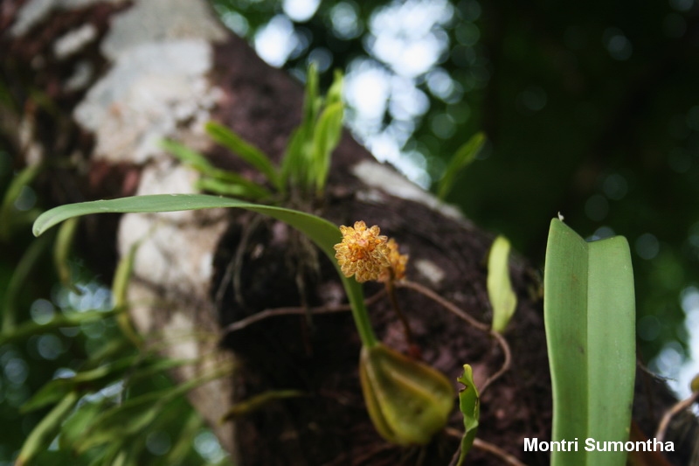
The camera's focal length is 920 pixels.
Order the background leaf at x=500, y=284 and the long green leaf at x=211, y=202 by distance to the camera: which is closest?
long green leaf

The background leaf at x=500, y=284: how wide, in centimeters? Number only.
0.7

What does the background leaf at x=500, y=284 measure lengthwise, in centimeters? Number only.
2.7

